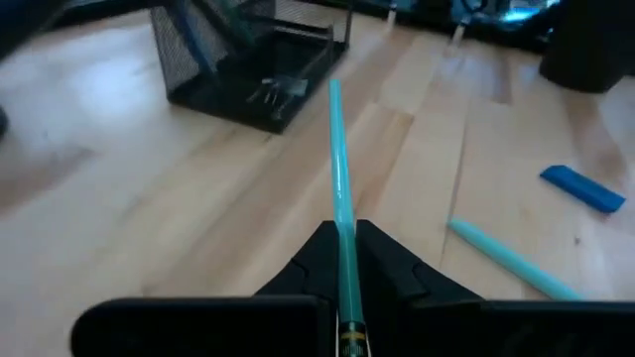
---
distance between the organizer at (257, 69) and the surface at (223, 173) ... 11.9 centimetres
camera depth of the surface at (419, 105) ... 31.8 centimetres
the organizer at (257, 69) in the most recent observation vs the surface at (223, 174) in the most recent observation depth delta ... 7.3 centimetres
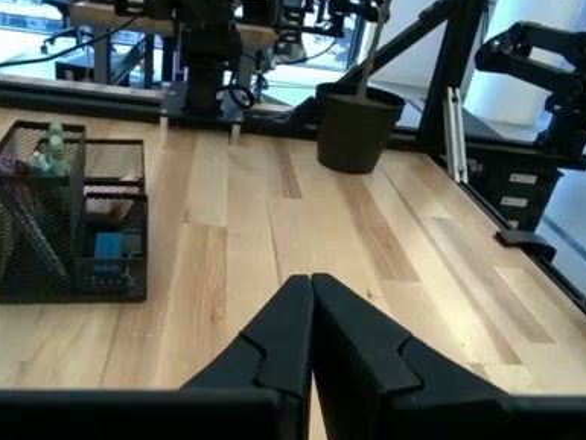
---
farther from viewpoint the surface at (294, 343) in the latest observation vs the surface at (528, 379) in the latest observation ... the surface at (528, 379) in the latest observation
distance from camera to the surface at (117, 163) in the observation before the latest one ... 20.7 centimetres
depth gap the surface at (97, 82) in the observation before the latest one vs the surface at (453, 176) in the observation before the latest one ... 4.7 centimetres
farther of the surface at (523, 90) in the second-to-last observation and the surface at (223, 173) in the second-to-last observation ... the surface at (523, 90) in the second-to-last observation
